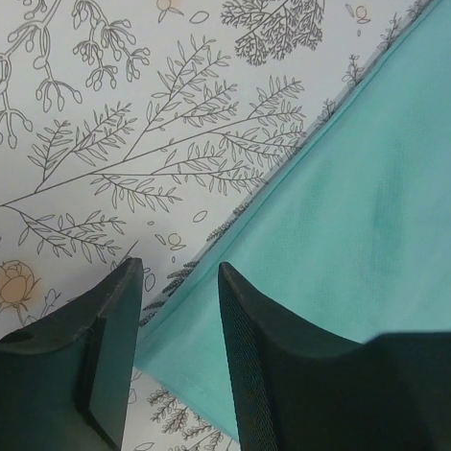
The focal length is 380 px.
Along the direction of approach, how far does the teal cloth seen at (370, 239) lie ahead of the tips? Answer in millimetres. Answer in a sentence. For the fingertips to be even with the teal cloth, the arm must advance 46 millimetres.
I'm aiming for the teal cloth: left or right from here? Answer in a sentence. Aligning the TCP with the teal cloth requires a shift to the right.
